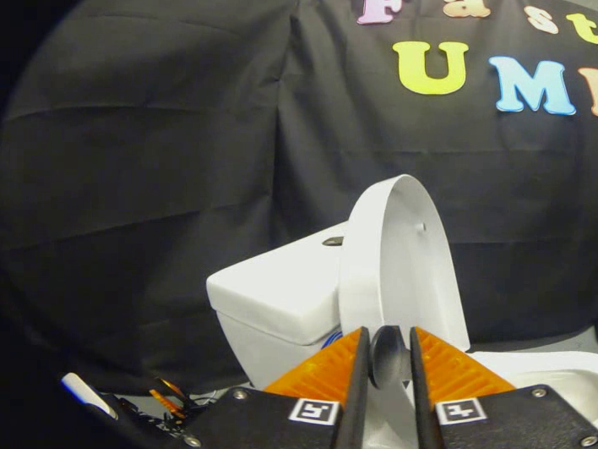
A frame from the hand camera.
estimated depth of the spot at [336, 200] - 1086 millimeters
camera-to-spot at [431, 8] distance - 860 millimeters
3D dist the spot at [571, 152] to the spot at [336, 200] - 1013 millimeters
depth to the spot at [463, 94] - 850 millimeters
